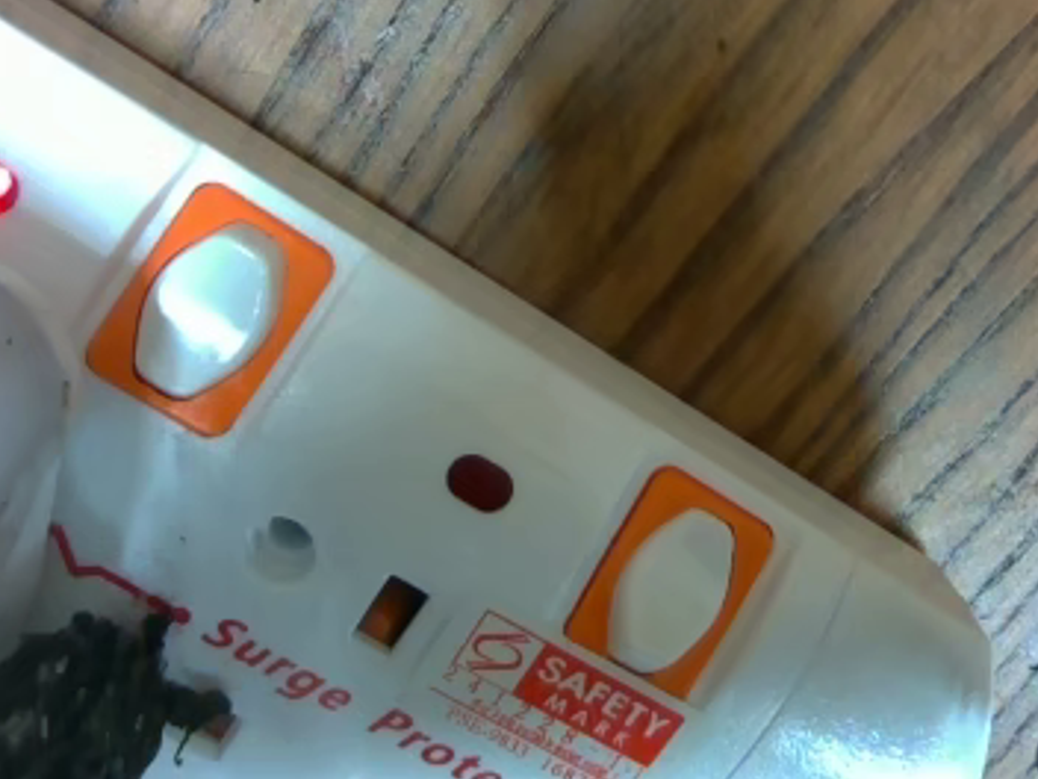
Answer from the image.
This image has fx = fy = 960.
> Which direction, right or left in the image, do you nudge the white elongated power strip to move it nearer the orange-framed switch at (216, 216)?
left
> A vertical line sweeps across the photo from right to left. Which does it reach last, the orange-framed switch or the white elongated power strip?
the orange-framed switch
